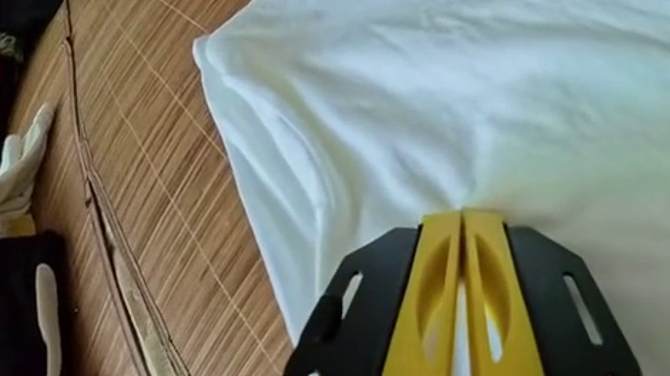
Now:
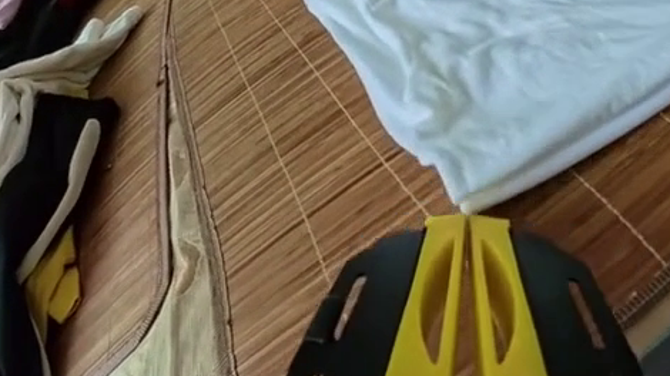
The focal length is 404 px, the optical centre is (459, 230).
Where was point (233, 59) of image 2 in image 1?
[146, 160]
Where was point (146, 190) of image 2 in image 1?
[118, 341]
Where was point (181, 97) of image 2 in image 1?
[112, 218]
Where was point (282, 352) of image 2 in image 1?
out of view
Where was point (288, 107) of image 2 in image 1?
[219, 223]
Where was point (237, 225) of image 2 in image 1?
out of view
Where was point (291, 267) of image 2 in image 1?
out of view
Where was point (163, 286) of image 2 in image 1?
out of view
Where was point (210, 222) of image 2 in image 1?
out of view
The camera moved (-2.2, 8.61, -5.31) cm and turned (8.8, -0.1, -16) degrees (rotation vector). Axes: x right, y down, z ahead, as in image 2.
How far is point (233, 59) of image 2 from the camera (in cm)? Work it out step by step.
Same point in image 1: (146, 160)
Lens distortion: too large to triangulate
Depth by eye ≈ 35.8 cm
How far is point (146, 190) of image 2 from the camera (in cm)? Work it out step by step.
Same point in image 1: (118, 341)
Lens distortion: too large to triangulate
Depth by eye ≈ 30.3 cm
